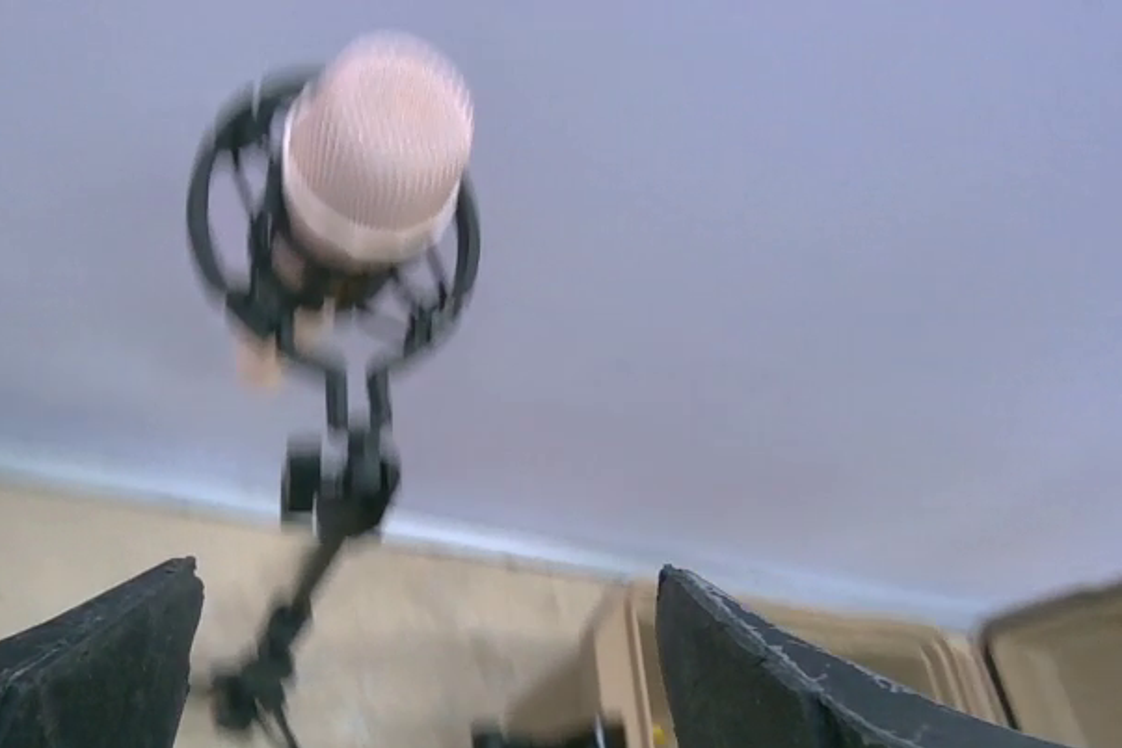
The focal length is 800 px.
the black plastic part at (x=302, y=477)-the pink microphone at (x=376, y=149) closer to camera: the pink microphone
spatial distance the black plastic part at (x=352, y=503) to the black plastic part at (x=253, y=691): 8 inches
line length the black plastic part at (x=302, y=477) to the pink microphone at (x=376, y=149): 4 inches
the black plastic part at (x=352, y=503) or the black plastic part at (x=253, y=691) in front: the black plastic part at (x=352, y=503)
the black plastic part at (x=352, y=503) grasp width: 1 inch
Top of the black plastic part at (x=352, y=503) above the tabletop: 11 inches
